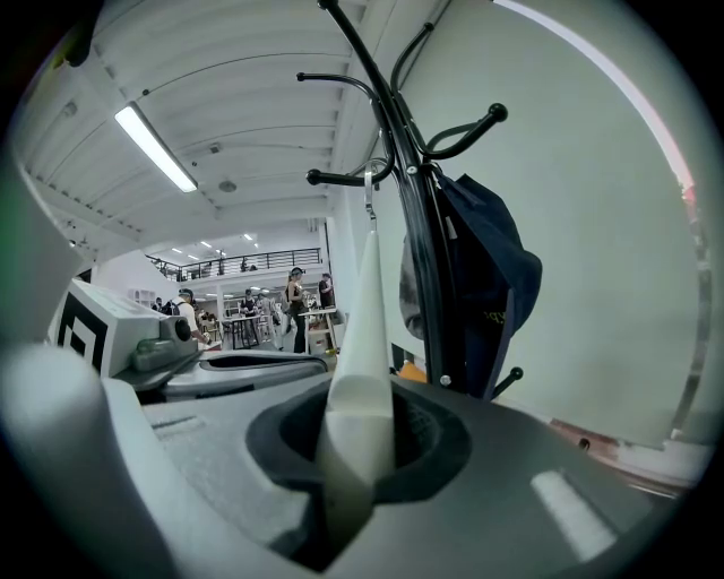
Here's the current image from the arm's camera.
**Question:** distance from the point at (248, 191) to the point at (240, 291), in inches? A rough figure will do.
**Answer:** 103

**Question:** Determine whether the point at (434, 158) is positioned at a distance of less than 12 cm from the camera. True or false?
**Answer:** false

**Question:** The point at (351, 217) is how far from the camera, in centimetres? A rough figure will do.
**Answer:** 159

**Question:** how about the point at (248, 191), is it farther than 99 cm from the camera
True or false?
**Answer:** true

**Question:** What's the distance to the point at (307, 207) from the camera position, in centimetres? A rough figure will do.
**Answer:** 254

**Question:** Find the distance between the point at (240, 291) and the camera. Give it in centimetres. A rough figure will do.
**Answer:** 368

